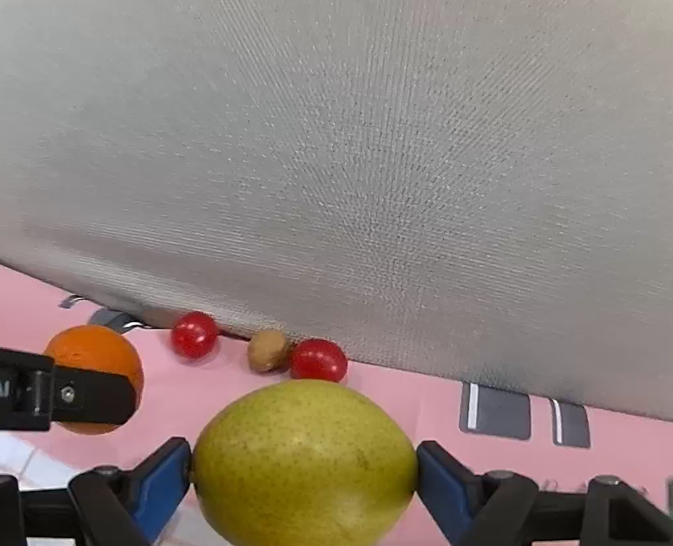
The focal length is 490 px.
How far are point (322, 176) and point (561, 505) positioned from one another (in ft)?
0.729

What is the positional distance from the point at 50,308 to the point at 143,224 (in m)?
0.104

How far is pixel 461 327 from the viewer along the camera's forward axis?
0.947ft

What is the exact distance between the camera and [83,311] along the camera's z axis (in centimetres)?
32.9

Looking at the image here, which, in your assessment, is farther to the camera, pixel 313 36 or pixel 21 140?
pixel 21 140

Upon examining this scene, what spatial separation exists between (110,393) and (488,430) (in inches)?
8.39

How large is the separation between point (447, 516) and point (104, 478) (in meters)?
0.077

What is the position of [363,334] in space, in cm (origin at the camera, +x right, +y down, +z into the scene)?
(1.7, 3.8, 30.6)

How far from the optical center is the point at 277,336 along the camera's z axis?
1.017 ft

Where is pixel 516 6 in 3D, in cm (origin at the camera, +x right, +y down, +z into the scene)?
(9.6, -14.4, 22.4)

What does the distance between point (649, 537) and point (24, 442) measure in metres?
0.303

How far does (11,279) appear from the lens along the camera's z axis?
0.350m

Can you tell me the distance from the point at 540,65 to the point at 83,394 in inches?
10.02

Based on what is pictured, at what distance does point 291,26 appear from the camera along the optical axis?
9.91 inches

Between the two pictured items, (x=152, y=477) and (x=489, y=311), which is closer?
(x=152, y=477)

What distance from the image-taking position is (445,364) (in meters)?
0.301

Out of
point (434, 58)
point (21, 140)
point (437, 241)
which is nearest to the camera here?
point (434, 58)

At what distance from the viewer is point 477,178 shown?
25.5 cm

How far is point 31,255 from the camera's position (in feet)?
1.163

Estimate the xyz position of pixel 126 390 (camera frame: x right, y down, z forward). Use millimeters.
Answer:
(-72, 39, 156)

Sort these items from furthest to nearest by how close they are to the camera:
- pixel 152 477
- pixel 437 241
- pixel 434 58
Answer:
pixel 437 241
pixel 434 58
pixel 152 477

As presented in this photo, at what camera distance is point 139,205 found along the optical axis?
30.9cm

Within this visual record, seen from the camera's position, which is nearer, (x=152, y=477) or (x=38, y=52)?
(x=152, y=477)
